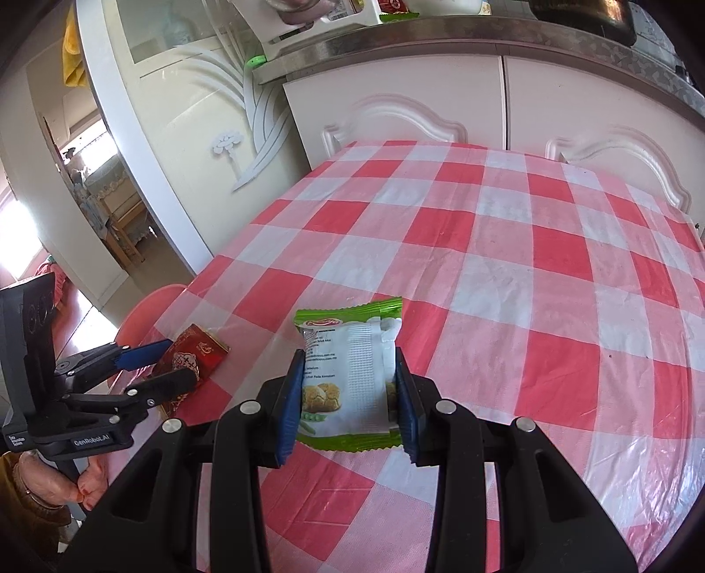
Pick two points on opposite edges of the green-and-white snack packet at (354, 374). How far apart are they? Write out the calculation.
Real size ≈ 3.6 cm
Endpoints: (304, 376), (394, 374)
Size in the image = √((394 − 304)² + (376 − 374)²) = 90 px
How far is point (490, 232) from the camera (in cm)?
20.3
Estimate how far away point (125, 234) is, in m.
1.65
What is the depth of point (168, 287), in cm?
39.8
